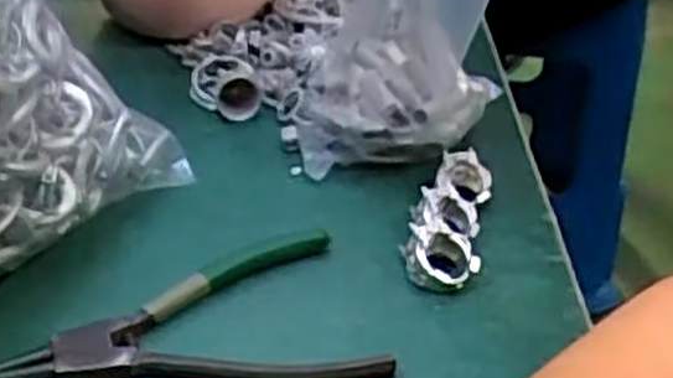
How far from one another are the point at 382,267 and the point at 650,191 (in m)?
1.164

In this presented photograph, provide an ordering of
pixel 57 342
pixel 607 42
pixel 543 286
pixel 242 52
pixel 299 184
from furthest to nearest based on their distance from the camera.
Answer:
1. pixel 607 42
2. pixel 242 52
3. pixel 299 184
4. pixel 543 286
5. pixel 57 342

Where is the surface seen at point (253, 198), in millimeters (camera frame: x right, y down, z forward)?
(-40, 5, 458)

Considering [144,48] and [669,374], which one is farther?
[144,48]

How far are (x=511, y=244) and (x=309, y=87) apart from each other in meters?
0.144

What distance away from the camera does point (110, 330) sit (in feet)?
1.225

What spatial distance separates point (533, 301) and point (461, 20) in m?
0.123

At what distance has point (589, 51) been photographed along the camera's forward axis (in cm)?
114.3

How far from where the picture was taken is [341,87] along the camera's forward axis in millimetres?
507

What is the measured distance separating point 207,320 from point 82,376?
58 millimetres

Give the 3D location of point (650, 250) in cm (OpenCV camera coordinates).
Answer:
(47.0, 9.6, 150.3)

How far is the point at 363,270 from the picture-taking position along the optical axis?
42.4 centimetres

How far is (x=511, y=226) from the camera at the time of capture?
45.6 centimetres

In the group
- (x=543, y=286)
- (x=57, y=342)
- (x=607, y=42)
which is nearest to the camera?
(x=57, y=342)

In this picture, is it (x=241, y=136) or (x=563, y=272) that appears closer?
(x=563, y=272)

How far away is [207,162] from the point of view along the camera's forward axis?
18.99 inches

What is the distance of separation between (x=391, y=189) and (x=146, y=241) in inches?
4.89

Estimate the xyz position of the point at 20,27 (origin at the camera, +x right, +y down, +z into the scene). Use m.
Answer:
(-0.118, -0.061, 0.352)

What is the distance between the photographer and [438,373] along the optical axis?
0.375m

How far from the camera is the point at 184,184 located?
1.540 feet

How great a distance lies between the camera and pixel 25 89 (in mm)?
358

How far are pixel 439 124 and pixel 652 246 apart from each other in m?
1.130

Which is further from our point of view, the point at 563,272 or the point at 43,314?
the point at 563,272
